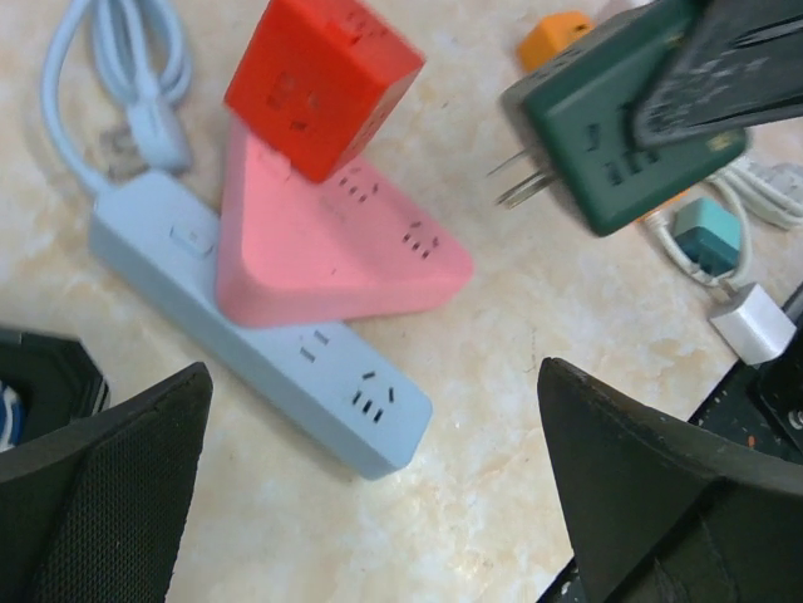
- required lateral move for the light blue power strip @ x=314, y=378: Left
- gripper advance to level with the light blue power strip @ x=314, y=378: 1.7 inches
